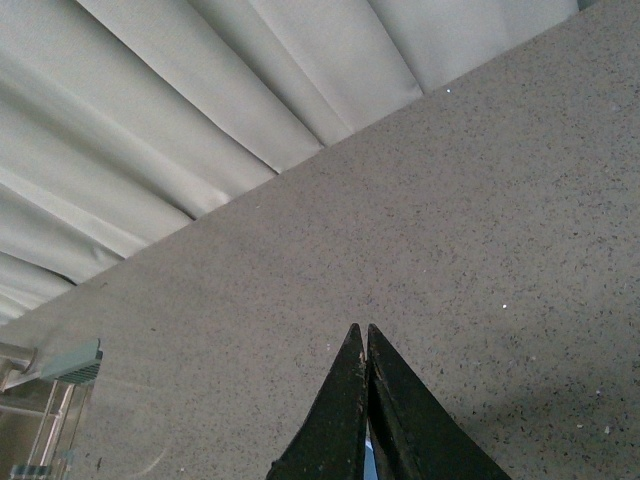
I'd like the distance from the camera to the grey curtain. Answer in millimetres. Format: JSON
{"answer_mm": 483}
